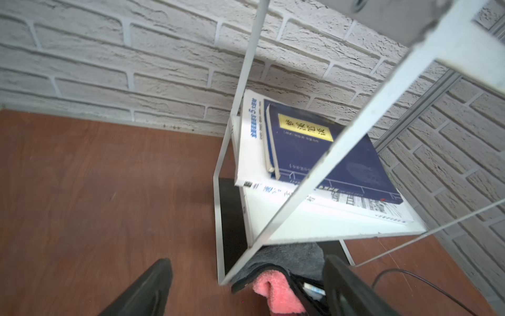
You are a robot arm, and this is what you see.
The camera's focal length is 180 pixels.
Measured against the white book at (251, 153), the white bookshelf at (341, 224) falls to the right in the image.
To come in line with the gripper, the bunched grey-and-pink cloth at (272, 292) has to travel across the image to the left.
Sideways direction for the dark blue book at (297, 153) to reach alignment with the gripper, in image terms: left.
Vertical direction in the photo, the bunched grey-and-pink cloth at (272, 292) to the white book at (251, 153): up.
the on-screen vertical direction for getting the bunched grey-and-pink cloth at (272, 292) to the white bookshelf at (341, 224) is up
The vertical direction in the picture that takes the white bookshelf at (341, 224) to the dark blue book at (297, 153) is up.
